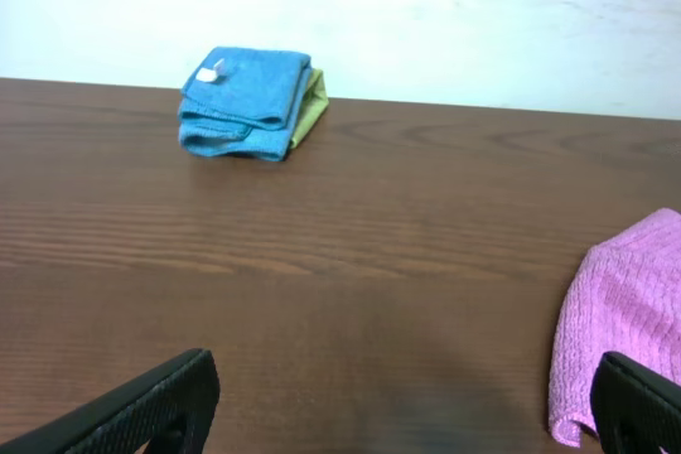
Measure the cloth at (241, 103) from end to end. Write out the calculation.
Actual size ≈ 11.7 cm
Endpoints: (184, 99), (298, 107)
Size in pixels = sqrt((298 - 184)^2 + (107 - 99)^2) = 114 px
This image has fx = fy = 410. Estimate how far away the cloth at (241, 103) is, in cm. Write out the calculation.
Depth = focal length * actual size / size in pixels = 410 * 11.7 / 114 = 42.1 cm
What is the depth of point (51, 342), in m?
0.26
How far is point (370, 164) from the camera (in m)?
0.46
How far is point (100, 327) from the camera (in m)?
0.28
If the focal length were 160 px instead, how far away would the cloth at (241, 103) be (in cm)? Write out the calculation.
Depth = focal length * actual size / size in pixels = 160 * 11.7 / 114 = 16.4 cm
